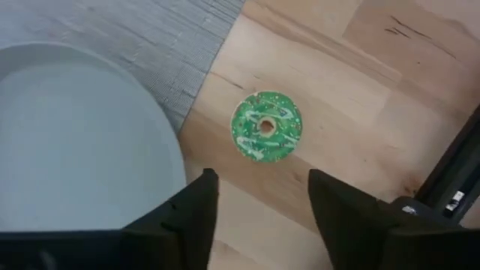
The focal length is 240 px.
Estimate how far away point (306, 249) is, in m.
0.189
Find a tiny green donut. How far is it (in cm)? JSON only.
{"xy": [265, 124], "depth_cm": 16.2}
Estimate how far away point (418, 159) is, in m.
0.178
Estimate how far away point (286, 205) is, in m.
0.186
